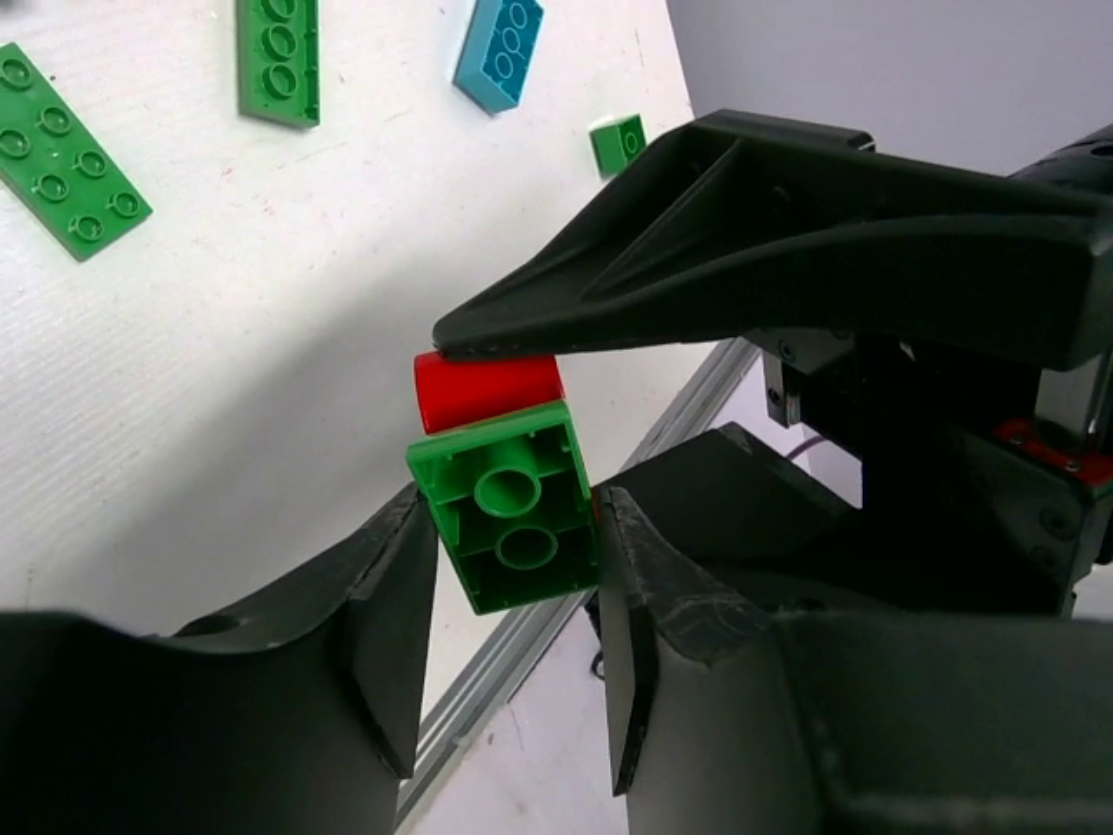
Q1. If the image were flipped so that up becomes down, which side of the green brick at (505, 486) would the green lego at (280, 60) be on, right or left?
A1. left

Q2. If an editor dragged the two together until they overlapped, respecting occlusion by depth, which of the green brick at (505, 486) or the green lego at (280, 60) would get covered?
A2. the green lego

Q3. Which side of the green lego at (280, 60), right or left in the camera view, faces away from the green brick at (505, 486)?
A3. left

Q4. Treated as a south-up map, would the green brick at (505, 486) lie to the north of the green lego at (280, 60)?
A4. yes

